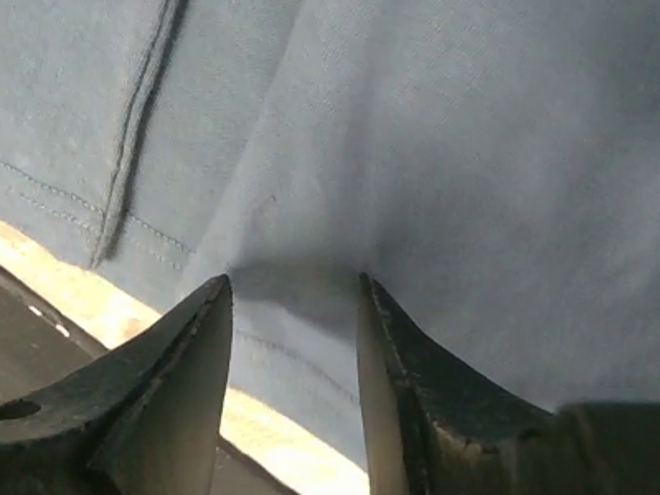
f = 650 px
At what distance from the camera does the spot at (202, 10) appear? 4.9 inches
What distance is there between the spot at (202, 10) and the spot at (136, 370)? 2.8 inches
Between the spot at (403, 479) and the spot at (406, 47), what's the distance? 2.9 inches
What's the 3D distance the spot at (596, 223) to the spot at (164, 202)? 3.9 inches
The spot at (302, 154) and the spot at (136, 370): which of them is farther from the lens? the spot at (302, 154)
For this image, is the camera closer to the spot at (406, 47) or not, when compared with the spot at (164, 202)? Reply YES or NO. YES
